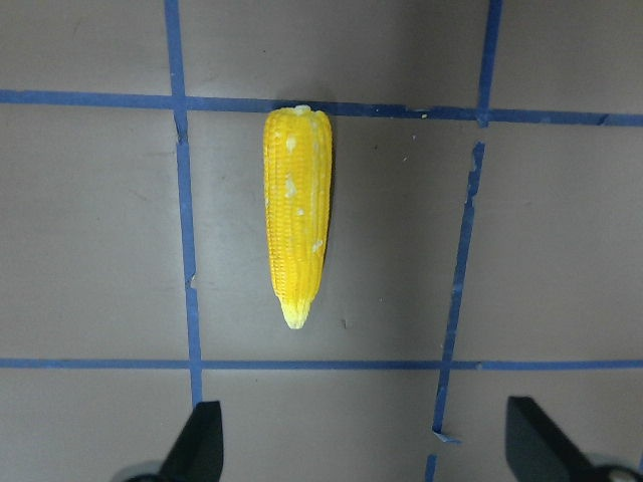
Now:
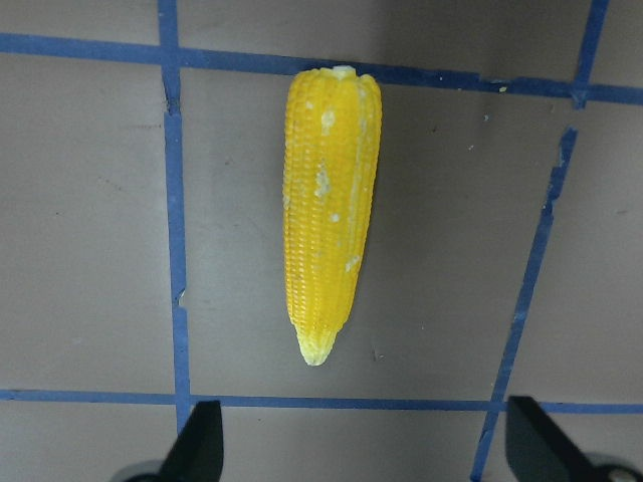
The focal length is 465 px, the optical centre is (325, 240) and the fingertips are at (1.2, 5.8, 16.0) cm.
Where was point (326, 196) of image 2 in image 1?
[293, 197]
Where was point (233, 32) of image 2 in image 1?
[224, 84]
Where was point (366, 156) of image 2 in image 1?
[320, 168]
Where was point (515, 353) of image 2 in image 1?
[457, 320]
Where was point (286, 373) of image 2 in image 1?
[275, 338]
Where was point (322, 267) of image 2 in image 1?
[294, 249]
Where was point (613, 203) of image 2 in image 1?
[519, 196]
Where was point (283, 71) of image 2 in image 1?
[262, 110]
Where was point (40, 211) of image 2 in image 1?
[86, 218]
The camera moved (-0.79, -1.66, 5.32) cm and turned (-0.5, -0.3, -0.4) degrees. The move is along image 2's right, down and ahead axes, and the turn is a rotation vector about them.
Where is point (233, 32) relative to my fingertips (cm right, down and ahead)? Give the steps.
Match in image 1: (224, 84)
Lens distortion: too large to triangulate
Depth ≈ 24.9 cm
Right of the camera = (x − centre x) × depth ÷ focal length = (233 − 325) × 24.9 ÷ 465 = -4.9 cm
Down from the camera = (y − centre y) × depth ÷ focal length = (32 − 240) × 24.9 ÷ 465 = -11.1 cm
Offset = (right, down, depth) − fingertips = (-4.9, -11.1, 24.9) − (1.2, 5.8, 16.0) = (-6.1, -16.9, 8.9) cm
Between the fingers? no
